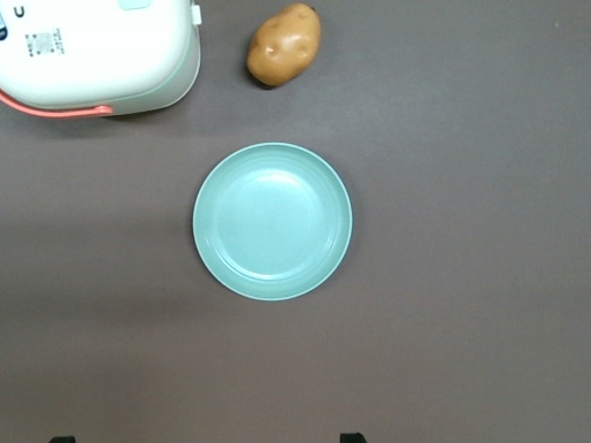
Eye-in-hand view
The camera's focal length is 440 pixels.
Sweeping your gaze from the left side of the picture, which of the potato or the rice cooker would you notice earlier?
The rice cooker.

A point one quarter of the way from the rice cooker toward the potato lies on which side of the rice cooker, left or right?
Right.

